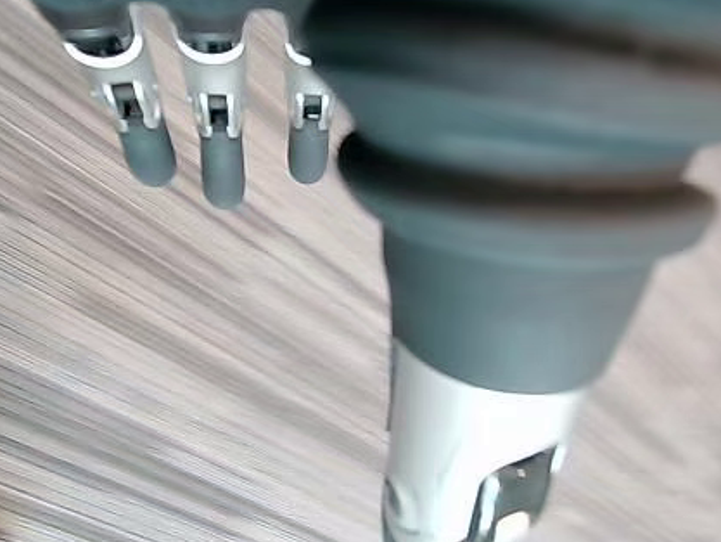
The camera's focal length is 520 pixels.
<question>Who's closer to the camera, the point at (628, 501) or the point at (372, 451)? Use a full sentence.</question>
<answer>Comparing how far the point at (628, 501) and the point at (372, 451) are from the camera, the nearer is the point at (372, 451).</answer>
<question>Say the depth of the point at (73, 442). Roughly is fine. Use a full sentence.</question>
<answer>The estimated depth of the point at (73, 442) from the camera is 0.51 meters.</answer>
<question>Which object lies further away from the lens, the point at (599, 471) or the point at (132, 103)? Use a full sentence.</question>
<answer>In terms of distance to the camera, between the point at (599, 471) and the point at (132, 103) the larger belongs to the point at (599, 471).</answer>
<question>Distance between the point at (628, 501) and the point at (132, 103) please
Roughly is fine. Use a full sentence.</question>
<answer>The distance from the point at (628, 501) to the point at (132, 103) is 1.12 meters.</answer>
